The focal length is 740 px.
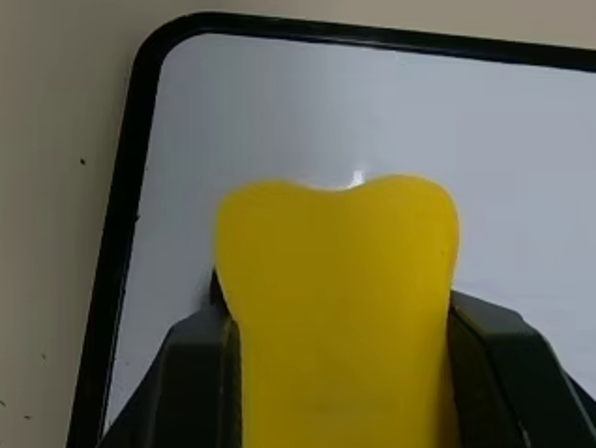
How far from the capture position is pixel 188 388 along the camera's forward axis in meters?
0.074

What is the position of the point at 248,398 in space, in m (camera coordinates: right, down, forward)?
(-0.006, 0.020, 0.085)

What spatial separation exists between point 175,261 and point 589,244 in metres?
0.062

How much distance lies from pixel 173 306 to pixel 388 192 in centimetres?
3.4

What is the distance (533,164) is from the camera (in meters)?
0.120

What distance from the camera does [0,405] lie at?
0.098m

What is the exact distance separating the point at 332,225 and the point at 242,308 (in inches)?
0.67

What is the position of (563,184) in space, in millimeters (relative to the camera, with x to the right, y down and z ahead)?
(42, -6, 118)

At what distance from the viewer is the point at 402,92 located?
12.2cm

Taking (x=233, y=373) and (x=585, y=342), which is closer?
(x=233, y=373)

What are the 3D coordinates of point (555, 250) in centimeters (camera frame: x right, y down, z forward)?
(3.9, 0.4, 11.3)

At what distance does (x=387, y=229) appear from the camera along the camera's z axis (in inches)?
3.94

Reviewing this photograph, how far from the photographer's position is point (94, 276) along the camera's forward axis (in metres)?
0.103

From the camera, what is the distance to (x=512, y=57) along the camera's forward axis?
12.8 centimetres

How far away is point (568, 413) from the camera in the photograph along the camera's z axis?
0.234 feet

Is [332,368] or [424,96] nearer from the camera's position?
[332,368]

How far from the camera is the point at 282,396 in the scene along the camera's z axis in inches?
3.37
